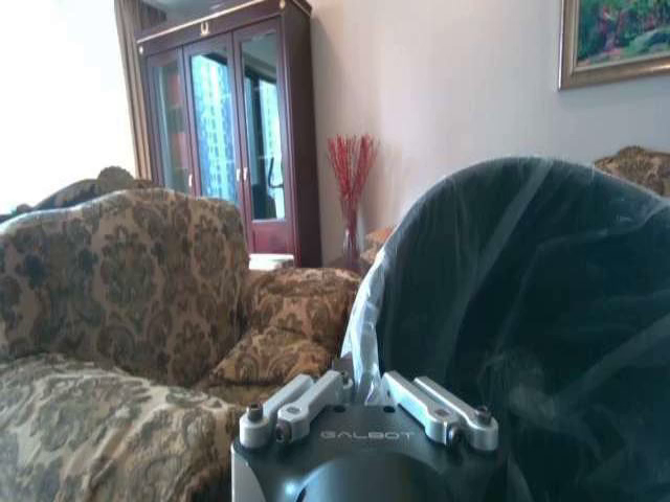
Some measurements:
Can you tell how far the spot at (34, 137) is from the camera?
240.9 cm.
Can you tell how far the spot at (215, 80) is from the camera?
277.6 cm.
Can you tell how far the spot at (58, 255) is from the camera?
92.2 cm.
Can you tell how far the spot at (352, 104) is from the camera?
273.6 cm.
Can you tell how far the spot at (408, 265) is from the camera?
20.1 cm.
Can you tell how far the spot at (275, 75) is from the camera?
255.1 cm.
